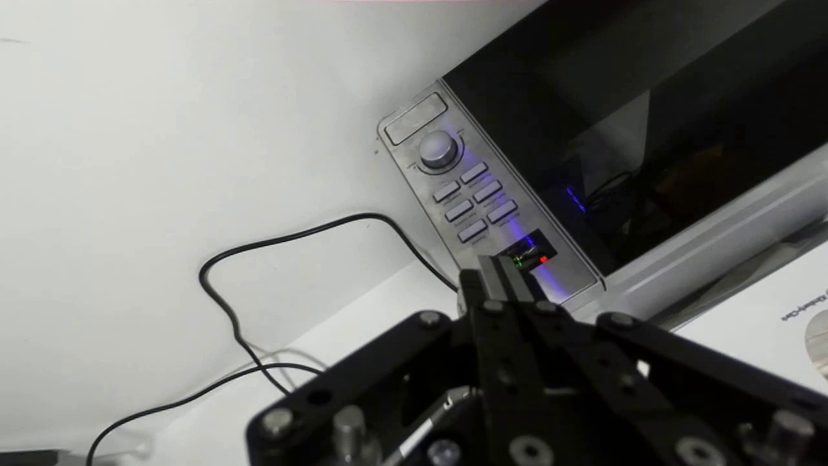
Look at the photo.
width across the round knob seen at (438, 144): 3.1 cm
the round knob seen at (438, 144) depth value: 36.9 cm
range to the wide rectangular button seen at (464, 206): 35.0 cm
